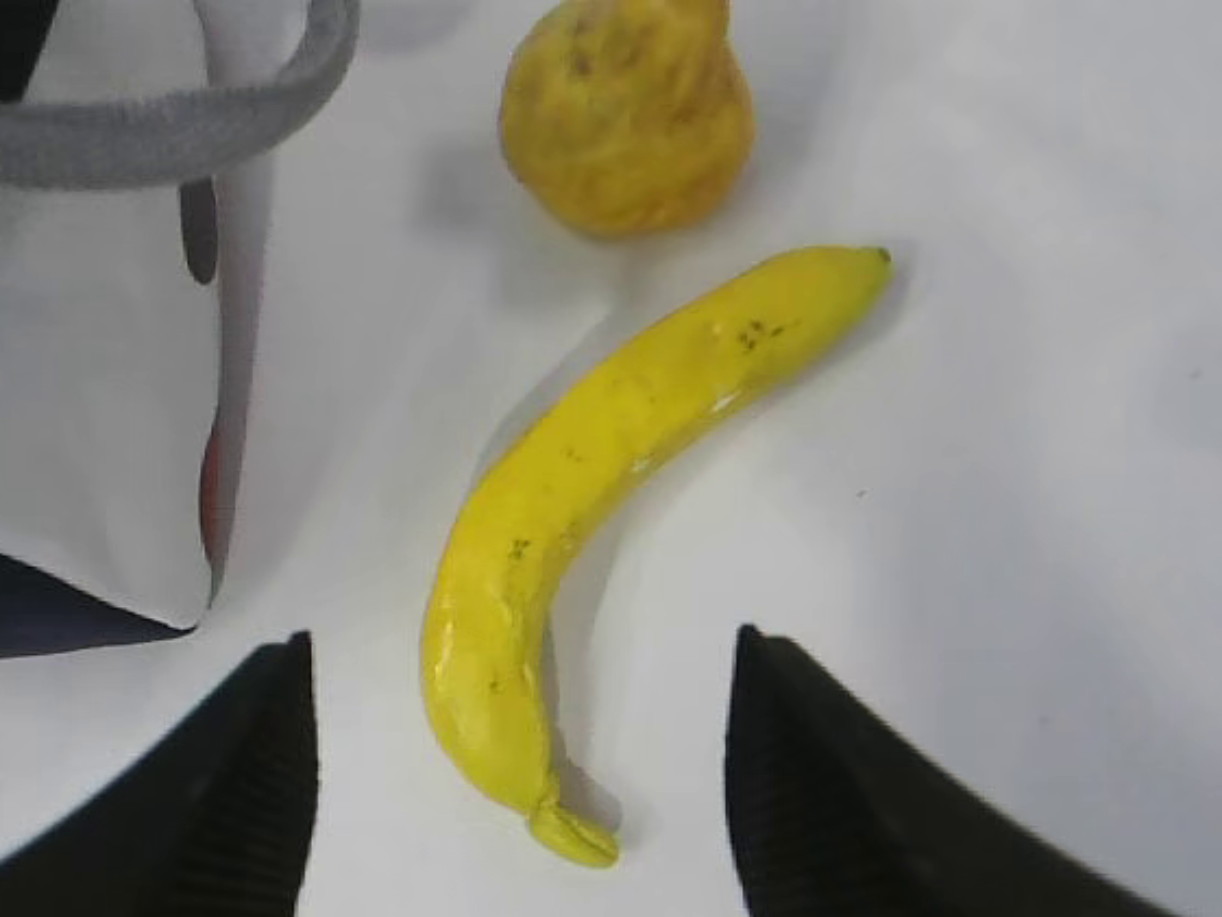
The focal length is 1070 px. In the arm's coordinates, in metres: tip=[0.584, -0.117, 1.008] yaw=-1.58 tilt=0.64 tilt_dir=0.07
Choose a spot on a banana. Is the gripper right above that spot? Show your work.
Banana: pixel (591, 491)
Going straight down, the gripper lands at: (544, 706)
Offset right in the picture ~ 0.013 m
Offset up in the picture ~ 0.055 m
Picture right, in the arm's axes = (cos(yaw), sin(yaw)) = (cos(-1.58), sin(-1.58)) = (-0.009, -1.000)
Picture up, in the arm's axes = (-sin(yaw), cos(yaw)) = (1.000, -0.009)
Move = offset right * picture right + offset up * picture up = 0.013 * (-0.009, -1.000) + 0.055 * (1.000, -0.009) = (0.055, -0.013) m
Goal = tip + move = (0.584, -0.117) + (0.055, -0.013) = (0.639, -0.130) m
Distance to move = sqrt(0.055**2 + (-0.013)**2) = 0.057 m
Lined up (within 0.02 m)? 0.057 >= 0.02, so no
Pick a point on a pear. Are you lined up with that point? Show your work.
Pear: pixel (624, 112)
Going straight down, the gripper lands at: (544, 706)
Offset right in the picture ~ 0.023 m
Offset up in the picture ~ 0.155 m
Picture right, in the arm's axes = (cos(yaw), sin(yaw)) = (cos(-1.58), sin(-1.58)) = (-0.009, -1.000)
Picture up, in the arm's axes = (-sin(yaw), cos(yaw)) = (1.000, -0.009)
Move = offset right * picture right + offset up * picture up = 0.023 * (-0.009, -1.000) + 0.155 * (1.000, -0.009) = (0.155, -0.024) m
Goal = tip + move = (0.584, -0.117) + (0.155, -0.024) = (0.739, -0.141) m
Distance to move = sqrt(0.155**2 + (-0.024)**2) = 0.157 m
Lined up (within 0.02 m)? 0.157 >= 0.02, so no
